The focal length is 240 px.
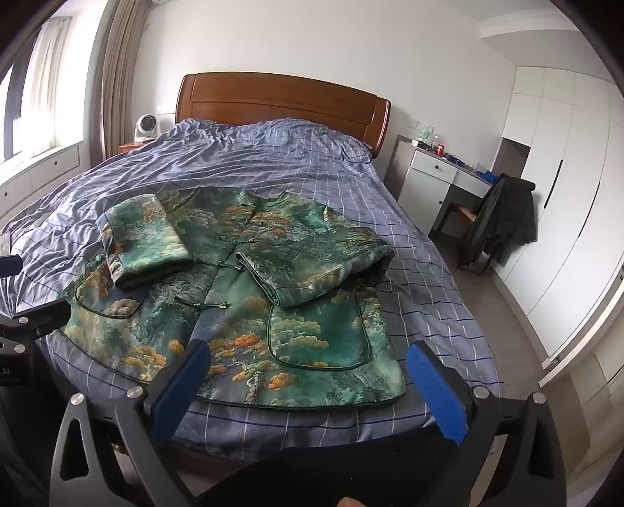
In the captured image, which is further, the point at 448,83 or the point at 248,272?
the point at 448,83

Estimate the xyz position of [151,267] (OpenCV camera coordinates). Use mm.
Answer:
(-245, 2, 315)

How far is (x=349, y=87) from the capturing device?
1.50 m

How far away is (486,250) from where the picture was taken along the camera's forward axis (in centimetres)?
162.8

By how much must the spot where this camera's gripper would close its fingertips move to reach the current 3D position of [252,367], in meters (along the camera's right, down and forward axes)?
(-0.063, 0.076, 0.115)

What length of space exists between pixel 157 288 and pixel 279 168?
2.840 feet

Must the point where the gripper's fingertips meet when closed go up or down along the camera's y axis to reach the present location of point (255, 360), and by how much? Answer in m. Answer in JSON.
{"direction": "down", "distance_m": 0.071}

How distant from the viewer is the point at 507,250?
1550 millimetres

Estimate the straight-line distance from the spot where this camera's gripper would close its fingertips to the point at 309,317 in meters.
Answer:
0.18

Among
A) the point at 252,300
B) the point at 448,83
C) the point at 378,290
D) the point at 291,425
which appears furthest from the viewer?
the point at 448,83

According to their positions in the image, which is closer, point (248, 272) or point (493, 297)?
point (248, 272)

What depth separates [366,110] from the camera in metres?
1.60

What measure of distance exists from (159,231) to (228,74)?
189.4cm

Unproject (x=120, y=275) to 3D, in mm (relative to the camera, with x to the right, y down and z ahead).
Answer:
(-286, 14, 279)

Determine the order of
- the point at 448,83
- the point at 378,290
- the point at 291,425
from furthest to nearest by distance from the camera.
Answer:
1. the point at 448,83
2. the point at 378,290
3. the point at 291,425

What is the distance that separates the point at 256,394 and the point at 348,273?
22.9 centimetres

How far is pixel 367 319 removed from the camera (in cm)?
33.9

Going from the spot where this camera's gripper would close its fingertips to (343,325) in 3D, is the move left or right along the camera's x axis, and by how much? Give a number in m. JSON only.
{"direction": "right", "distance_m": 0.046}

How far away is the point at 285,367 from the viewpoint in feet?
0.83

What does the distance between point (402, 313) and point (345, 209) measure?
1.418 feet

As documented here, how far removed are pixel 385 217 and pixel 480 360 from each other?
20.85 inches

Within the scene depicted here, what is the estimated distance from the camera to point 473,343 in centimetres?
35.3

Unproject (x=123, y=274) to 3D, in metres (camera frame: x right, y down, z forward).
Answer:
(-0.283, 0.012, 0.283)

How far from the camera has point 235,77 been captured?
56.99 inches

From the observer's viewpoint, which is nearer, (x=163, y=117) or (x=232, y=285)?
(x=232, y=285)

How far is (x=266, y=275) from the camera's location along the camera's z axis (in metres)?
0.34

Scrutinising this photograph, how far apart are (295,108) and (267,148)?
23.80 inches
